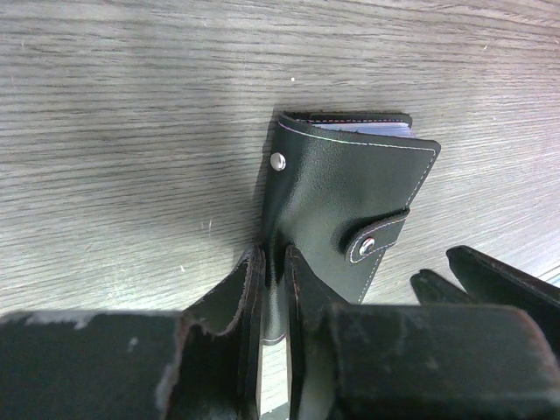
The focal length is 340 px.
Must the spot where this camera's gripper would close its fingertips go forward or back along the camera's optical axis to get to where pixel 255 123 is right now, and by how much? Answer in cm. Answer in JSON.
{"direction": "back", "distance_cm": 2.8}

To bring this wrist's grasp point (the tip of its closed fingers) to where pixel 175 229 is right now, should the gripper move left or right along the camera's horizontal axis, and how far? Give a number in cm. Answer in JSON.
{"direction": "left", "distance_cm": 3.6}

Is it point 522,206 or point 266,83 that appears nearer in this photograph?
point 266,83

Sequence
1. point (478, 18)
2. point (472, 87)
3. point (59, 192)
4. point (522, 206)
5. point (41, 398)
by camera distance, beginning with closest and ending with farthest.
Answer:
point (41, 398), point (59, 192), point (478, 18), point (472, 87), point (522, 206)

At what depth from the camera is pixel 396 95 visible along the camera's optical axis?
0.15m

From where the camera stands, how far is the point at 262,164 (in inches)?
5.23

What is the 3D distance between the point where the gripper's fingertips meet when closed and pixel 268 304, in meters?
0.02

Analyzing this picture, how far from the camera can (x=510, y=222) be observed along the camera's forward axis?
0.31 metres

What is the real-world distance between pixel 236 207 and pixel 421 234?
5.80 inches

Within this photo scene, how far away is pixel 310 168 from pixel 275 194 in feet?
0.06

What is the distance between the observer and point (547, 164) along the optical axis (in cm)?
27.9

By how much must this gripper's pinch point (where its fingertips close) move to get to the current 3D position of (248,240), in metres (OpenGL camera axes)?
(-0.011, 0.006, -0.002)

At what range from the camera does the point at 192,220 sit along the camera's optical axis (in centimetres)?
13.1

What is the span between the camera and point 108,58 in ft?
0.29

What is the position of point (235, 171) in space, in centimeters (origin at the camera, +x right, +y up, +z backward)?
(-1.7, 1.5, -12.8)

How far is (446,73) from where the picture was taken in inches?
6.20

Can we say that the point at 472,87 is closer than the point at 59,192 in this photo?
No

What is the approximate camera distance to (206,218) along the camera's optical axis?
5.25 inches

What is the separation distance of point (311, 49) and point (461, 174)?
0.15 metres

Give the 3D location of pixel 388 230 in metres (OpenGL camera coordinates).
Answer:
(0.051, -0.009, -0.165)

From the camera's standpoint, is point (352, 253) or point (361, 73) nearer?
point (361, 73)

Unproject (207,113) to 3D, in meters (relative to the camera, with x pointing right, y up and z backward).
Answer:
(-0.023, 0.032, -0.110)

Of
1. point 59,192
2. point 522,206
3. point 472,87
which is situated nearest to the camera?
point 59,192

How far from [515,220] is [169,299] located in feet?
1.03

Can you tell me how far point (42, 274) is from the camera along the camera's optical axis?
112 mm
